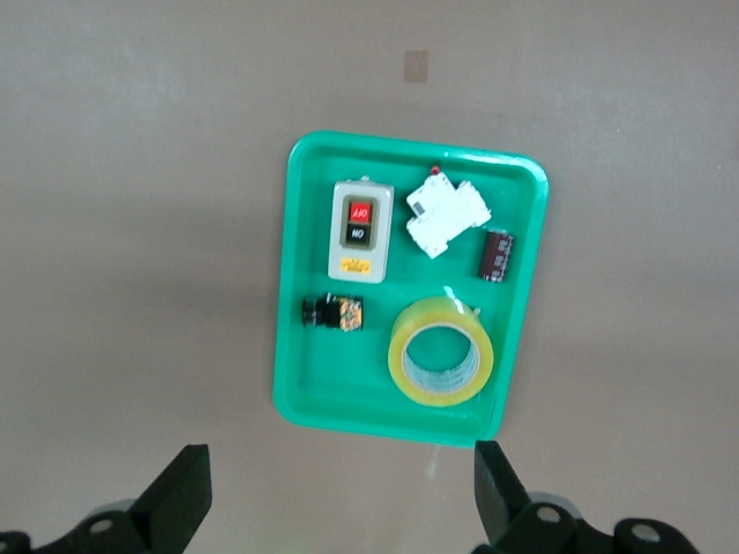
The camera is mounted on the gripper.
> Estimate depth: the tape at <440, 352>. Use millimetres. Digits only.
525
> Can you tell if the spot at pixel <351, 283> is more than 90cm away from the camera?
No.
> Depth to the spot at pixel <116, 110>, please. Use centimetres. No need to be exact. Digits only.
47
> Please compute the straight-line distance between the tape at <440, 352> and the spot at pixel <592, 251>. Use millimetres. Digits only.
202
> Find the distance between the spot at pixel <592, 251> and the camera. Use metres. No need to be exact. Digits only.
0.48
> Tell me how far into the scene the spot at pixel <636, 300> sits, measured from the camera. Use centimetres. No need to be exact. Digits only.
49
